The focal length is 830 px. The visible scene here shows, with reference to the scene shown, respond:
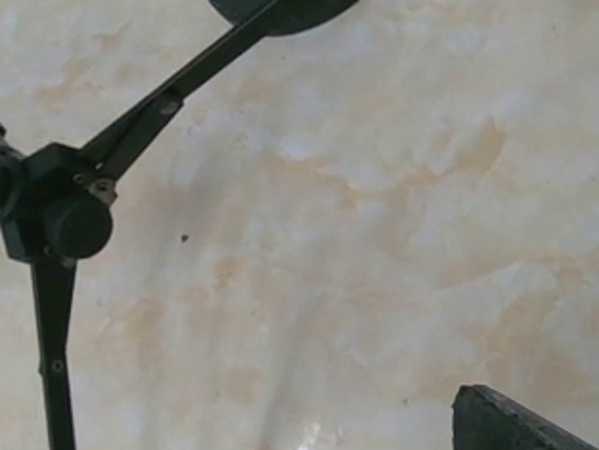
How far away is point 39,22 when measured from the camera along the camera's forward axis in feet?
1.52

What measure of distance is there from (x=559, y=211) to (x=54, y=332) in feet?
0.56

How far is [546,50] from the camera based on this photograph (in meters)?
0.30

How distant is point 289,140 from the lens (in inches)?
13.60

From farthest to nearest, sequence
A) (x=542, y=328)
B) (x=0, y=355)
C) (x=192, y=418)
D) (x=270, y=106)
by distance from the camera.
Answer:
(x=0, y=355) > (x=270, y=106) > (x=192, y=418) > (x=542, y=328)

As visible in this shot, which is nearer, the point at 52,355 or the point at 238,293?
the point at 52,355

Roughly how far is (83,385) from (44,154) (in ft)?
0.47

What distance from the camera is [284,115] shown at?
1.150 feet

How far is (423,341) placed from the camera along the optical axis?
289 mm

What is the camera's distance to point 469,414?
14.0cm

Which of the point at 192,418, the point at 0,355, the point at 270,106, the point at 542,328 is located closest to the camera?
the point at 542,328

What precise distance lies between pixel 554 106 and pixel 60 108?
25.6 centimetres

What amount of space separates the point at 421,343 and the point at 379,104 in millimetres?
96

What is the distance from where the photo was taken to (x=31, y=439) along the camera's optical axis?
1.228 ft

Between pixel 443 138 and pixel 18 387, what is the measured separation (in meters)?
0.23

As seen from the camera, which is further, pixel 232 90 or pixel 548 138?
pixel 232 90

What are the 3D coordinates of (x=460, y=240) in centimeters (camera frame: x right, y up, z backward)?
(5.5, -0.6, -29.3)

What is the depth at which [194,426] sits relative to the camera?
329mm

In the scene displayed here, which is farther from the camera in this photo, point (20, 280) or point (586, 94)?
point (20, 280)

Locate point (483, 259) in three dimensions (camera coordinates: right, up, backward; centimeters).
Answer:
(6.1, -1.2, -28.7)

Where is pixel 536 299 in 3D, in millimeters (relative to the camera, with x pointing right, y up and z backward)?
(76, -25, -274)

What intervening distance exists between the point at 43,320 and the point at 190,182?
11.6 centimetres

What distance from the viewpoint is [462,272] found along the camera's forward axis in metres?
0.29
